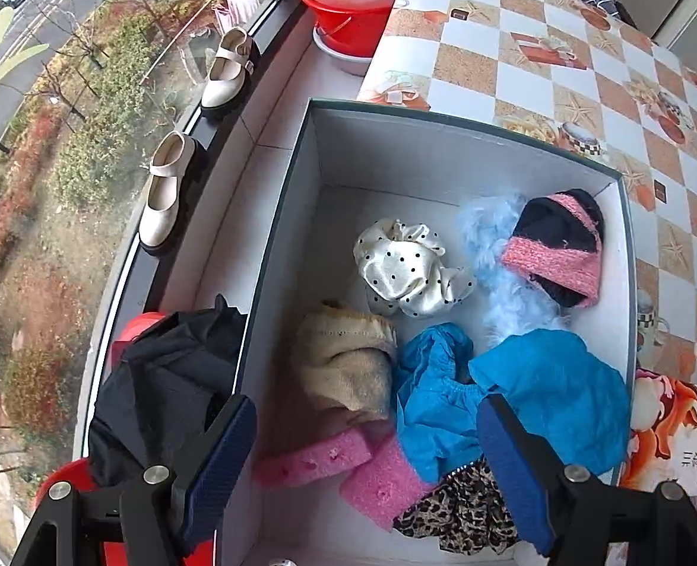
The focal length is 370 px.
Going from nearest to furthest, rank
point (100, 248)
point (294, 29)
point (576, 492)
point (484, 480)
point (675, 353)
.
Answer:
point (576, 492), point (484, 480), point (675, 353), point (294, 29), point (100, 248)

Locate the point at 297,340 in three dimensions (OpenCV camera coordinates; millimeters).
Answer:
(-31, 35, 217)

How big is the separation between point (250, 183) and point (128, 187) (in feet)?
2.589

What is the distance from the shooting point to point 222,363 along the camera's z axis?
0.425 m

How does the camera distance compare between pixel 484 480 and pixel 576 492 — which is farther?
pixel 484 480

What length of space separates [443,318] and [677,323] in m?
0.254

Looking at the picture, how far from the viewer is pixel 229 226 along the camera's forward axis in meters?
0.884

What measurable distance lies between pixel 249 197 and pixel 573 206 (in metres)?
0.834

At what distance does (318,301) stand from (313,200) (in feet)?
0.241

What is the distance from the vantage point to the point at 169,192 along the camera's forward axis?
63.8cm

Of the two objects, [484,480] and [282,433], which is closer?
[484,480]

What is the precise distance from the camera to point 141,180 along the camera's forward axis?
1.306 m

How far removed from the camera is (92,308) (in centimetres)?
118.5

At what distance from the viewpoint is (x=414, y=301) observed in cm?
20.8

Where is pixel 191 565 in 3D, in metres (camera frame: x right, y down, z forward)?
(-0.190, 0.323, 0.300)

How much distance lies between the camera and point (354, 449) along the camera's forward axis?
0.195 meters

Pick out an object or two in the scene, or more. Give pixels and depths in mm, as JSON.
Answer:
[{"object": "grey box", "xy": [279, 233], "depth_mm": 181}]

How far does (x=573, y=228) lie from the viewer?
0.619 ft
